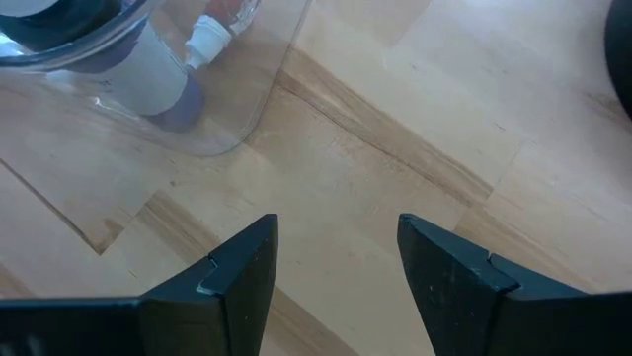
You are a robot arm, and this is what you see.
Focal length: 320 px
Prompt: closer one? the surface at [554, 167] / the surface at [135, 58]
Response: surface at [135, 58]

Prompt: The surface at [319, 202] is less than 20 centimeters from camera, true?
Response: yes

Prompt: Depth to the surface at [345, 244], please. I need it in centimetres. Leave out the unit.
Response: 15.4

Prompt: How far away does the surface at [487, 289] sit from the point where this was shot, in centimetres? Leave out the unit.
Response: 6.1

Prompt: If you measured from the camera, would the surface at [350, 58] or the surface at [176, 72] be closer?
Response: surface at [176, 72]

